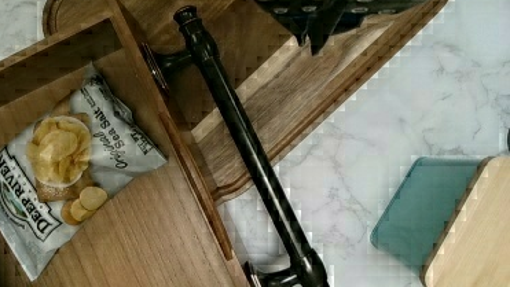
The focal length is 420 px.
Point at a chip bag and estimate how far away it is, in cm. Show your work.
Position in the image: (68, 164)
Opposite edges: (25, 131), (94, 211)
Size in pixels = sqrt((94 - 25)**2 + (211 - 131)**2) = 106 px
Real size ~ 10.5 cm
Depth = focal length * real size / size in pixels = 420 * 10.5 / 106 = 41.6 cm
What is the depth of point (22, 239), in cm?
41.8
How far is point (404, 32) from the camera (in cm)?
46.2
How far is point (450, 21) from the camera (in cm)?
46.9
